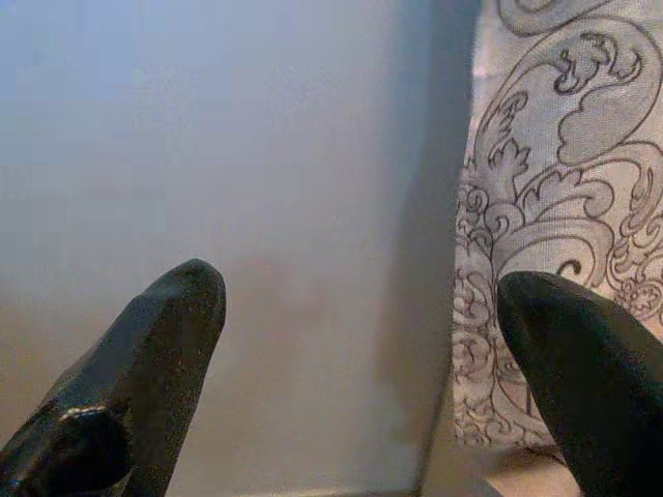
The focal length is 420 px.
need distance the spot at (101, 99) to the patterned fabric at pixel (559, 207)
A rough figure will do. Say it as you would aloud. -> Fourteen inches.
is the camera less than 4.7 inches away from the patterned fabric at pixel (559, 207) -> No.
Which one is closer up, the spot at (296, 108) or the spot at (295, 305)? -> The spot at (296, 108).
